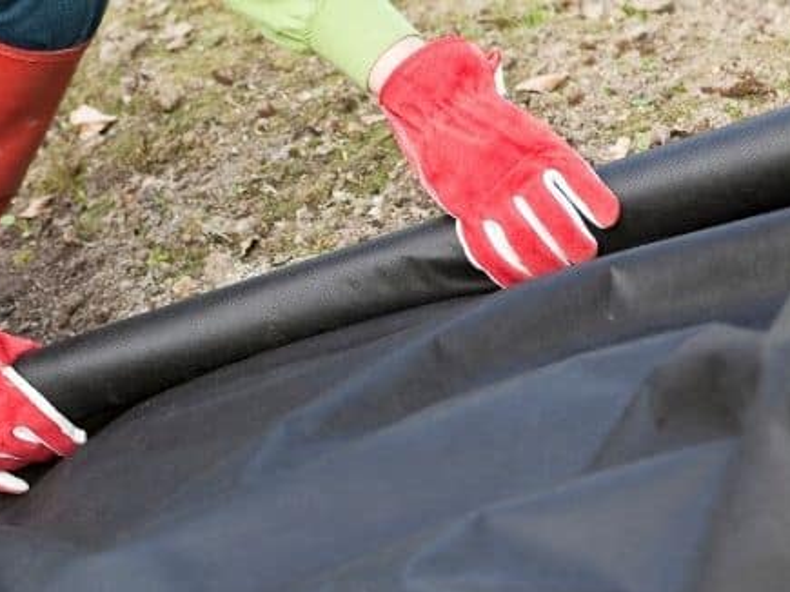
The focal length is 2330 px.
i need the depth for the spot at pixel (x=574, y=100)
(in meters) Use a full sentence. -> The spot at pixel (x=574, y=100) appears at a camera distance of 2.53 meters.
What distance is the red glove @ (x=494, y=164) from the camera at (meters)? Tell me briefly. -> The red glove @ (x=494, y=164) sits 1.89 meters from the camera.
Distance of the red glove @ (x=494, y=164) relative to the spot at pixel (x=574, y=100) (meters)? Use a full sentence. -> The straight-line distance between the spot at pixel (x=574, y=100) and the red glove @ (x=494, y=164) is 0.69 meters.
Work out how far the spot at pixel (x=551, y=540) is from the spot at pixel (x=780, y=235). (in meters) Use a full sentence. -> The actual distance between the spot at pixel (x=551, y=540) and the spot at pixel (x=780, y=235) is close to 0.35 meters.
Looking at this photo, what's the depth of the spot at pixel (x=349, y=8) (meters)? Use a full sentence. -> From where the picture was taken, the spot at pixel (x=349, y=8) is about 1.97 meters away.
What's the camera's distance to the spot at pixel (x=780, y=235) (meters)? Use a full sentence. -> From the lens, the spot at pixel (x=780, y=235) is about 1.73 meters away.
I'd like the distance from the camera to the spot at pixel (x=551, y=540). (in meters) Use a full sentence. -> In this image, the depth of the spot at pixel (x=551, y=540) is roughly 1.56 meters.
